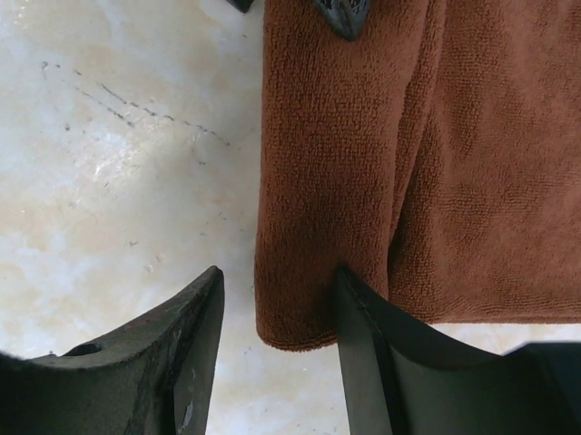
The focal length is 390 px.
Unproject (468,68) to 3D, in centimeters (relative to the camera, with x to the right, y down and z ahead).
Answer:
(6.8, -5.7, 15.0)

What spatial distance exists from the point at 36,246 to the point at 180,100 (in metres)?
0.078

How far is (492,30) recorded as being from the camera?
14.6 cm

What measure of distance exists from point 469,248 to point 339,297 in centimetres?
7.4

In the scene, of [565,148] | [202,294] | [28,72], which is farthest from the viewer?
[565,148]

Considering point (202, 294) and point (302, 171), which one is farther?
point (302, 171)

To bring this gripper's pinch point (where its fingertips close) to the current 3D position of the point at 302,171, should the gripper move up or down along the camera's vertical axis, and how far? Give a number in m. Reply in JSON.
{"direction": "up", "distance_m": 0.037}

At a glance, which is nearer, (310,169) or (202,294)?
(202,294)

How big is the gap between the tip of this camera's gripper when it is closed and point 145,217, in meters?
0.057

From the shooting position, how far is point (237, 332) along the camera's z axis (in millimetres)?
174

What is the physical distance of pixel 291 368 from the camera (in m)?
0.184

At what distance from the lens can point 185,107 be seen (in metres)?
0.145

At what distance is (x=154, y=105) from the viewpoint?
0.468 feet

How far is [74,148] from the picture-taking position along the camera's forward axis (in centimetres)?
14.1

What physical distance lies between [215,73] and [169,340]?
101 mm

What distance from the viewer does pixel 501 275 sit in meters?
0.175

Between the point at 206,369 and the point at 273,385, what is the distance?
8.1 centimetres

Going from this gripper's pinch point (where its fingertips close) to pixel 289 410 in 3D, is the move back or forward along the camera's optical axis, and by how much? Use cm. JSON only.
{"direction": "forward", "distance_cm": 4.1}

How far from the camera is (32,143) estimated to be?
13.8 centimetres

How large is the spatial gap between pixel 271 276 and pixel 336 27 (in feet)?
0.277

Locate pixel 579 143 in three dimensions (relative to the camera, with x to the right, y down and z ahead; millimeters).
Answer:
(124, -32, 167)

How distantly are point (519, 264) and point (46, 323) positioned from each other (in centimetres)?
20.4

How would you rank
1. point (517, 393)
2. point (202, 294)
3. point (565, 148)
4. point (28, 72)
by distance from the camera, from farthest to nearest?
point (565, 148)
point (28, 72)
point (202, 294)
point (517, 393)

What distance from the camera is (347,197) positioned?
137mm

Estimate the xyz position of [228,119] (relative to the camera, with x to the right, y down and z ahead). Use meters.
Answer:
(-0.024, -0.037, 0.149)

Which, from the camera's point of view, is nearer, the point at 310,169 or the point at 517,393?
the point at 517,393

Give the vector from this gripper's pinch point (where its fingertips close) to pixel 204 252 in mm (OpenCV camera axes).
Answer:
(-31, -7, 13)
